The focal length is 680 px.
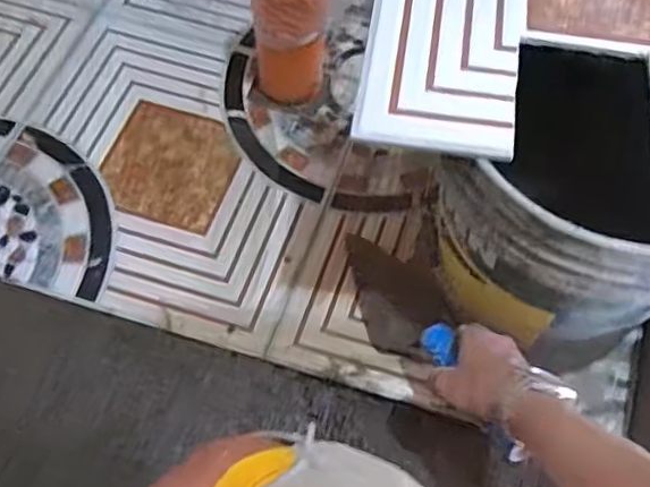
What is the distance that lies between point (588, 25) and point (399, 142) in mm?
190

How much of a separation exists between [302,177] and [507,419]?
1.474 ft

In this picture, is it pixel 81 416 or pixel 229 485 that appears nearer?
pixel 229 485

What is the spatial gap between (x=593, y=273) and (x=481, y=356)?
134mm

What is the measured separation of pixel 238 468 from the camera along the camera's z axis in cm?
37.1

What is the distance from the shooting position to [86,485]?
2.498ft

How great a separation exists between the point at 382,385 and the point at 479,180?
1.065 ft

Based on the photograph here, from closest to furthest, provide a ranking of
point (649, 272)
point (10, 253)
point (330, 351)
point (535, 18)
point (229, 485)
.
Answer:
point (229, 485), point (649, 272), point (535, 18), point (330, 351), point (10, 253)

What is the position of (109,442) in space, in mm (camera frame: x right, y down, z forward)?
(-223, 211, 757)

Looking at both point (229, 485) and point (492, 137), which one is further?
point (492, 137)

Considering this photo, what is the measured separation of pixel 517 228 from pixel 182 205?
494mm

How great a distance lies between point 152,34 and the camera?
3.289ft

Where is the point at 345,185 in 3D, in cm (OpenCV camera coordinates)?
(2.9, -7.3, 86.5)

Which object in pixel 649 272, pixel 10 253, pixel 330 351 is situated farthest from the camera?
pixel 10 253

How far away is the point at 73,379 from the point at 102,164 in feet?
0.904

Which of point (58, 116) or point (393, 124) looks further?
point (58, 116)

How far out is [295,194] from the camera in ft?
2.835

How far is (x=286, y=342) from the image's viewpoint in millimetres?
775

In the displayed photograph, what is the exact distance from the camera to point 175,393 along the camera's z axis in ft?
2.525

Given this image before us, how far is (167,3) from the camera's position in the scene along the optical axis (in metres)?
1.029

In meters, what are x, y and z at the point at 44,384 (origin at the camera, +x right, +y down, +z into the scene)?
(-0.301, 0.155, 0.793)

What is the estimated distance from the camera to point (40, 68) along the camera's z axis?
0.985 metres

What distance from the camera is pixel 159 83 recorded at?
37.94 inches
